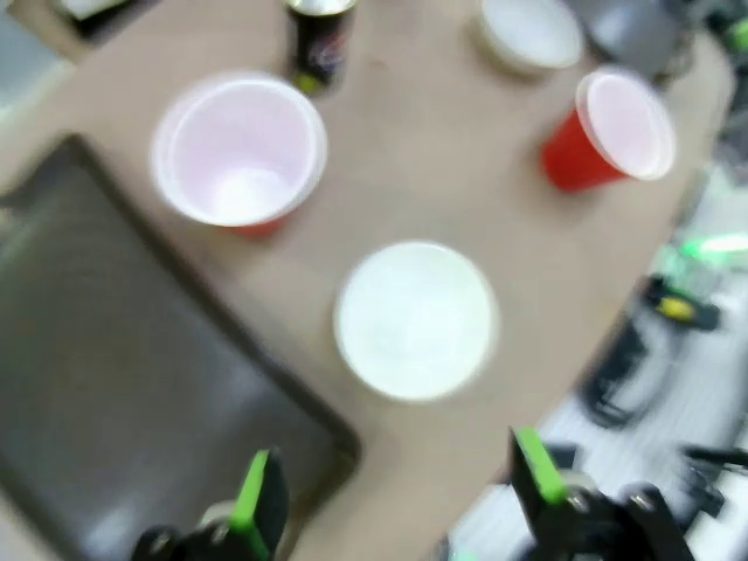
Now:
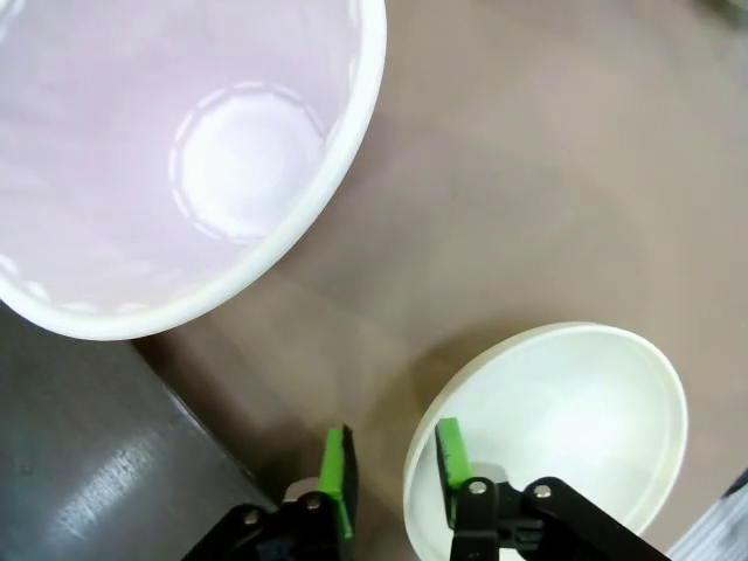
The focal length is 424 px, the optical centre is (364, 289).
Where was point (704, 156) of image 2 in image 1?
[477, 157]
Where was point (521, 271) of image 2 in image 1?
[360, 230]
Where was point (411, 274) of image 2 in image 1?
[305, 235]
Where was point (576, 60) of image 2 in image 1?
[383, 122]
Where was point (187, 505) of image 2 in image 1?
[203, 363]
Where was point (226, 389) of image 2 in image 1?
[220, 299]
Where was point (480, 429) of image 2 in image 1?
[346, 297]
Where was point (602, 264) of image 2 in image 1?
[407, 223]
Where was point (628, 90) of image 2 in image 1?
[416, 132]
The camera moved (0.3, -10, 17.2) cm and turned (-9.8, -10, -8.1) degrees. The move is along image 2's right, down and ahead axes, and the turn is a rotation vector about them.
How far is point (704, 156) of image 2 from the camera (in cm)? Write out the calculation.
In image 1: (477, 157)
Lens distortion: too large to triangulate
Depth by eye ≈ 18.8 cm
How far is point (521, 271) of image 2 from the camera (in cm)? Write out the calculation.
In image 1: (360, 230)
Lens distortion: too large to triangulate
Depth by eye ≈ 17.4 cm
